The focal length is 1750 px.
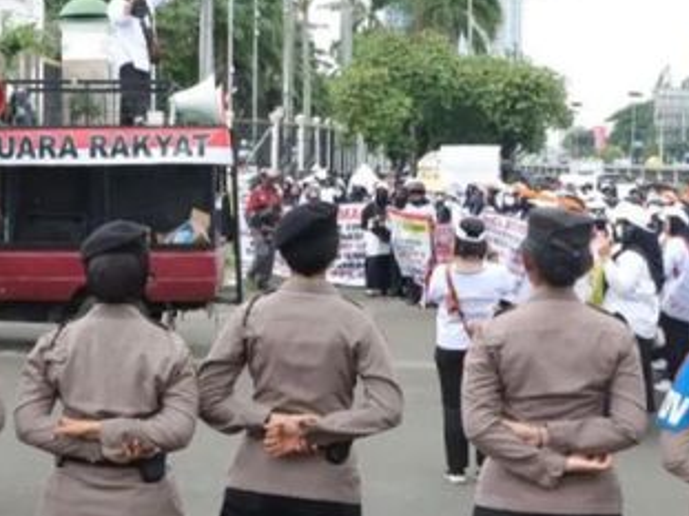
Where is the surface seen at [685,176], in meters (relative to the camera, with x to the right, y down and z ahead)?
(10.78, -2.58, 56.42)

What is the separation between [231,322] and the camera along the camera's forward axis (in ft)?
18.9

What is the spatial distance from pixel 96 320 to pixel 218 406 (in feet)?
1.65

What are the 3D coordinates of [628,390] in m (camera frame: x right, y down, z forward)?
(0.87, 0.41, 5.44)

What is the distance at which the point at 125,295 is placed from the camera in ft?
18.0

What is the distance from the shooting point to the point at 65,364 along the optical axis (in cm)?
544

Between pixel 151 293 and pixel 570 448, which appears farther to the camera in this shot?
pixel 151 293

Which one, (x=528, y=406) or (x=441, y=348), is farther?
(x=441, y=348)

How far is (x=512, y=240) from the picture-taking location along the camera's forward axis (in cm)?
1730

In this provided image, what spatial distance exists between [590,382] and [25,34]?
28.8 m

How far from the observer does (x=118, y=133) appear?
1589cm

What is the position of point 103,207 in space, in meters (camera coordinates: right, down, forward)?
(-2.23, -0.47, 16.13)

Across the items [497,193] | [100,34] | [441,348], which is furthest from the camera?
[100,34]

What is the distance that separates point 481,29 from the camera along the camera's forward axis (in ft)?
237

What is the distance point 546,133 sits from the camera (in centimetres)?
5275

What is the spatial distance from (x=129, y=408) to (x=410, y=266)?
60.1 feet

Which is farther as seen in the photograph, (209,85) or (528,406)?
(209,85)

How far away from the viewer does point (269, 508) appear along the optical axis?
5.59 meters

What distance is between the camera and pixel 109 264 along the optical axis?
5.45 m

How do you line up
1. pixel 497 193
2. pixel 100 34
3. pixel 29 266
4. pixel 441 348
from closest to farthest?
1. pixel 441 348
2. pixel 29 266
3. pixel 497 193
4. pixel 100 34

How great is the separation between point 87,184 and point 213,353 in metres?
10.6

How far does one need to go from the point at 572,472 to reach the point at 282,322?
3.38 ft

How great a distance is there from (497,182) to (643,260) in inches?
942
